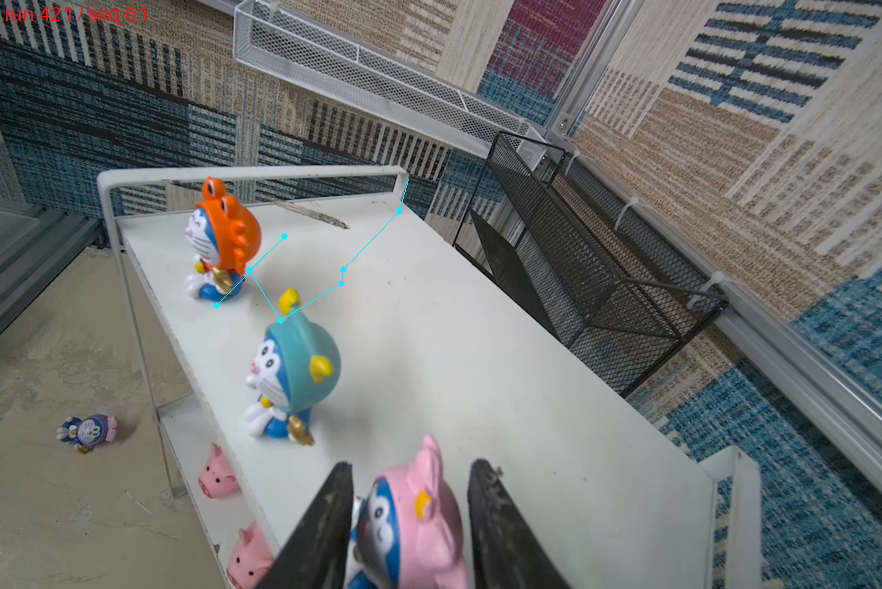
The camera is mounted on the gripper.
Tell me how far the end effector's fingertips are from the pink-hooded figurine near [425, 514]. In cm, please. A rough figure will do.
2 cm.

